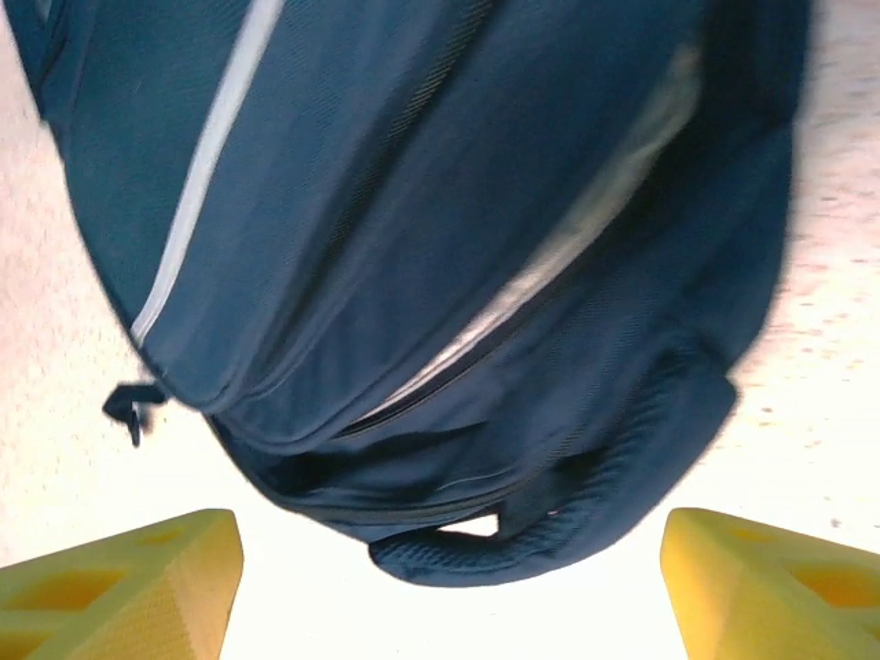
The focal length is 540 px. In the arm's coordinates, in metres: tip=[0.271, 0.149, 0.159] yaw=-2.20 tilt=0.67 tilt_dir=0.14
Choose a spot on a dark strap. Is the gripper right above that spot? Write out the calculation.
Dark strap: at (127, 404)
Where the gripper would land: (584, 443)
Error right in the picture ≈ -0.333 m
Error up in the picture ≈ -0.011 m (measured parallel to the ground, though from here the point appears above the landing spot)
Picture right, in the arm's axes = (cos(yaw), sin(yaw)) = (cos(-2.20), sin(-2.20)) = (-0.589, -0.808)
Picture up, in the arm's axes = (-sin(yaw), cos(yaw)) = (0.808, -0.589)
Move = error right × picture right + error up × picture up = -0.333 × (-0.589, -0.808) + (-0.011) × (0.808, -0.589) = (0.187, 0.276) m
Target = tip + move = (0.271, 0.149) + (0.187, 0.276) = (0.458, 0.425) m
Length of the move = √(0.187² + 0.276²) = 0.333 m
Lined up (within 0.02 m)? 0.333 ≥ 0.02, so no
